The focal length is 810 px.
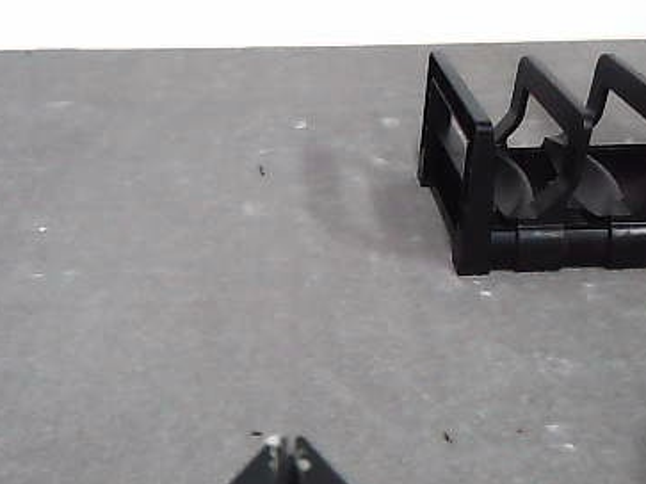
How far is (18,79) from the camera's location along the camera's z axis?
0.677 m

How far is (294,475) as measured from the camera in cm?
11.2

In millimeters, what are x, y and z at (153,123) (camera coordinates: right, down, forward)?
(-123, -86, 590)

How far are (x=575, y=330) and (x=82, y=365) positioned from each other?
21.8 centimetres

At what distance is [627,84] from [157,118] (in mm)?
320

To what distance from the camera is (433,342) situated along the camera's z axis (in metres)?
0.357

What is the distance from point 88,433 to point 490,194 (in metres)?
0.214

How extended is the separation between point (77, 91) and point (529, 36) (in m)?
0.418

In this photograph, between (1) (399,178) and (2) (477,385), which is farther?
(1) (399,178)

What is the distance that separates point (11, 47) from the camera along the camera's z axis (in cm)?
75.4

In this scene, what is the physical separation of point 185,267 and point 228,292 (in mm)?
33

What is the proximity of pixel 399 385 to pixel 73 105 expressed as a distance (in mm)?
399

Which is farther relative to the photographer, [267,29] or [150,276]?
[267,29]

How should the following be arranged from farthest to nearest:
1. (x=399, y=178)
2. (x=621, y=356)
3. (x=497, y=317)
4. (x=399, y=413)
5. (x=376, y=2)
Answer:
(x=376, y=2) → (x=399, y=178) → (x=497, y=317) → (x=621, y=356) → (x=399, y=413)

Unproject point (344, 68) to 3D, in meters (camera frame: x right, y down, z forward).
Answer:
(0.018, -0.148, 0.707)

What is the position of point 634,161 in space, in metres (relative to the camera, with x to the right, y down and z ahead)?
(0.187, -0.048, 0.502)

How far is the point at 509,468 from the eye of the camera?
290 millimetres

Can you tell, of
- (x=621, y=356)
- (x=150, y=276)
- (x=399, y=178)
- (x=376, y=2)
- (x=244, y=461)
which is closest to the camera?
(x=244, y=461)

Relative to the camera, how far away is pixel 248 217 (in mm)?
459

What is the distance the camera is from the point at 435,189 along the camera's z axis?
19.22 inches

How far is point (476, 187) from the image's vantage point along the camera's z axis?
0.390 m

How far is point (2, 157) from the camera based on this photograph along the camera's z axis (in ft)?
1.738
